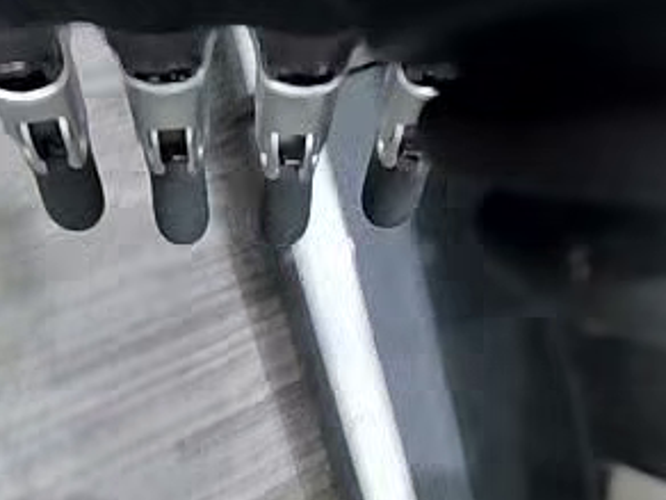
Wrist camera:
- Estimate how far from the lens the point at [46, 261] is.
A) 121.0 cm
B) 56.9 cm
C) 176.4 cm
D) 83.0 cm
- B
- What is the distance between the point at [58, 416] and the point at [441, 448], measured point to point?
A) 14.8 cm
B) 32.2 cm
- B
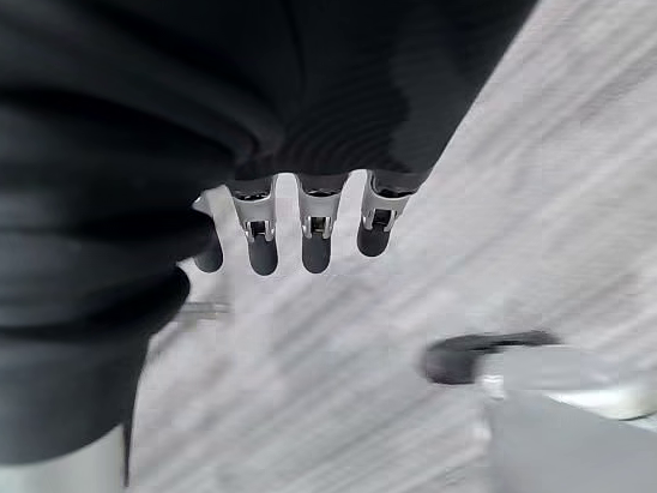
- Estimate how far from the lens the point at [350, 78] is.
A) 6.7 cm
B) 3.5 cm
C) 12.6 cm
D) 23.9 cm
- A
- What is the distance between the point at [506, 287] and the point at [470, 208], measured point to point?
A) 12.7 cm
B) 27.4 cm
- A
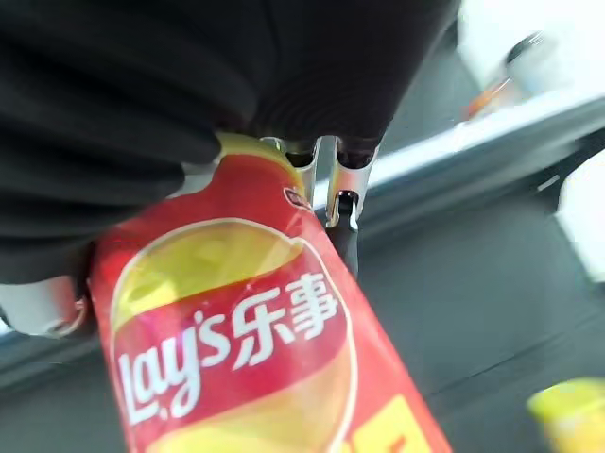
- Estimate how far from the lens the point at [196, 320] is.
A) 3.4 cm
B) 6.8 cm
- B
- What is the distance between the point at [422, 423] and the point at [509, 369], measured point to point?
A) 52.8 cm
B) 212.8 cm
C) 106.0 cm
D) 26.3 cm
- A
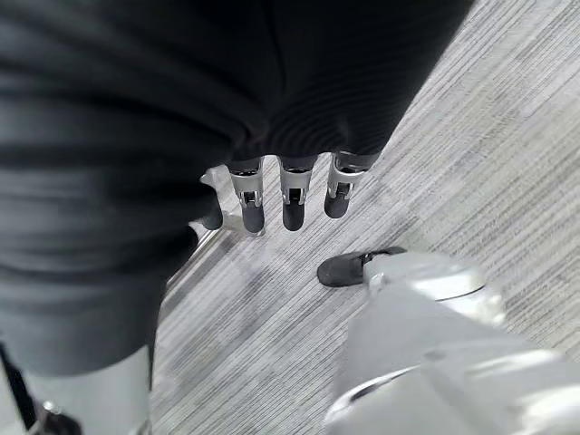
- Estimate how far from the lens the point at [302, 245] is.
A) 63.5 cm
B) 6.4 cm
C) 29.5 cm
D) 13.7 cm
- A
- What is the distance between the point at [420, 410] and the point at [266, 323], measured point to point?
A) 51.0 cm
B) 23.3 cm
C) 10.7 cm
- A
